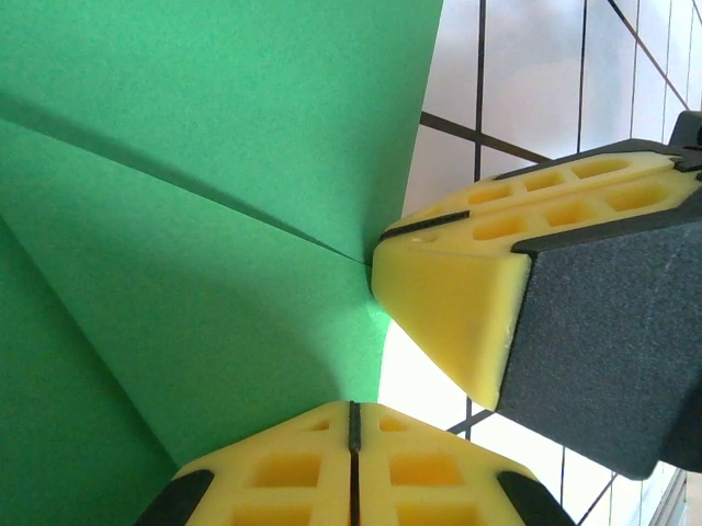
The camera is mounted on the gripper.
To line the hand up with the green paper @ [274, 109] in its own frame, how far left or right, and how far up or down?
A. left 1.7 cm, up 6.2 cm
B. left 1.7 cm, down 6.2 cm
A. left 1.7 cm, up 6.2 cm
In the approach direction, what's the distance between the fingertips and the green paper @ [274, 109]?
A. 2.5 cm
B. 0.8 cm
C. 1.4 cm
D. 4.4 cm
A. 2.5 cm
